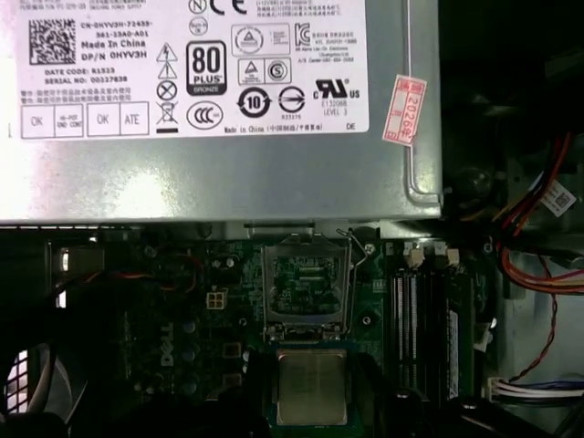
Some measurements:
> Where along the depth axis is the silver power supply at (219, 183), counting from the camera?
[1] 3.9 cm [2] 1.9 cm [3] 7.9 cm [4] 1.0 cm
[3]
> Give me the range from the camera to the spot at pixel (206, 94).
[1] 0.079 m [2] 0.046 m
[1]
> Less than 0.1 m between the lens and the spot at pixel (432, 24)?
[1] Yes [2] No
[1]
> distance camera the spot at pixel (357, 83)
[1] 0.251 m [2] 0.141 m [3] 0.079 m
[3]
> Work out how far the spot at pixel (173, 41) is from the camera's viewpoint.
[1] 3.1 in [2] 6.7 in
[1]
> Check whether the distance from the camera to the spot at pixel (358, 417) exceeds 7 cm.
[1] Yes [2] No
[1]
